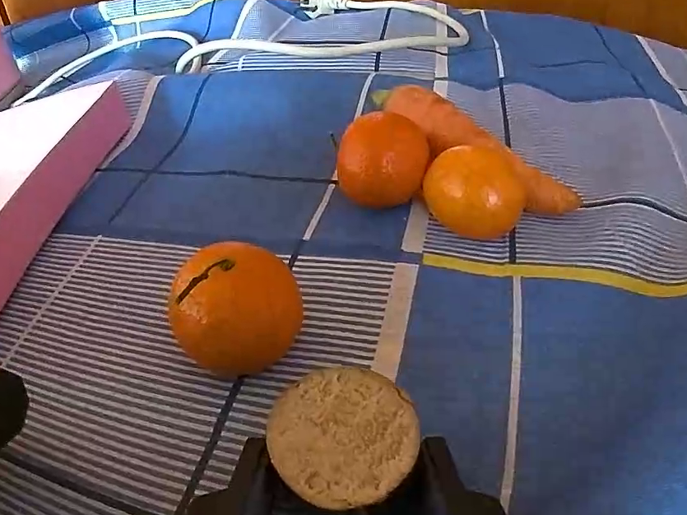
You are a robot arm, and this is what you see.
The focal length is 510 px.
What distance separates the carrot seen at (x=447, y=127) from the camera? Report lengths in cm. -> 19.4 cm
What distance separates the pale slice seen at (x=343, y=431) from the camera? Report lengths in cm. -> 10.5 cm
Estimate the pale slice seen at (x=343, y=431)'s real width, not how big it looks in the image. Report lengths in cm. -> 3.2 cm
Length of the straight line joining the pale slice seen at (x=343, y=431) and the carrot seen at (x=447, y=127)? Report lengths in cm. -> 14.2 cm
